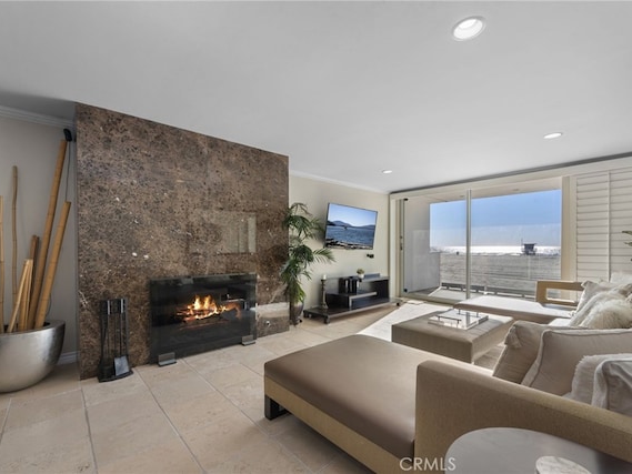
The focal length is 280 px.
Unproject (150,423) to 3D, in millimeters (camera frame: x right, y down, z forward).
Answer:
(-1081, 1228, 1927)

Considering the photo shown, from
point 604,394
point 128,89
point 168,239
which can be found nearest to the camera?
point 604,394

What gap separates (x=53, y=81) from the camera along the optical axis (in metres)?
2.22

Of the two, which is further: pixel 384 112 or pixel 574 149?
pixel 574 149

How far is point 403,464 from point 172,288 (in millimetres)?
2612

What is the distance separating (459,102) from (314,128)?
1369mm

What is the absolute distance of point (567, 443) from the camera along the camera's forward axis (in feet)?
2.60

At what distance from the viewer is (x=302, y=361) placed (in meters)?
1.86

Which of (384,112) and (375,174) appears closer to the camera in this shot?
(384,112)

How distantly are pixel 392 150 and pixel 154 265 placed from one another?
3.01 metres

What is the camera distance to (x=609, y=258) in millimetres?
3660

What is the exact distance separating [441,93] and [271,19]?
1399 mm

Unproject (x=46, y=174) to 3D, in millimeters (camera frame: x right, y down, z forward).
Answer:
(-2568, -594, 2852)

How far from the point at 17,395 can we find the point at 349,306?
146 inches

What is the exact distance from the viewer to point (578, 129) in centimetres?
282

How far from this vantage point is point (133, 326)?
2.82m

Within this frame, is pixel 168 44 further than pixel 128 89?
No

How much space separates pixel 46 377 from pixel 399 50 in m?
3.81

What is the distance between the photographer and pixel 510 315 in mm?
3089

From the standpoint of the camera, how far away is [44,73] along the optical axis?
2.12 m

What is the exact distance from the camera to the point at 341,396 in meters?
1.44

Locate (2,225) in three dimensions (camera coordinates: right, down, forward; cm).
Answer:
(-271, -10, 262)

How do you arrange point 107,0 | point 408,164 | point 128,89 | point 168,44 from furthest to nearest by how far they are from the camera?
point 408,164 > point 128,89 > point 168,44 > point 107,0
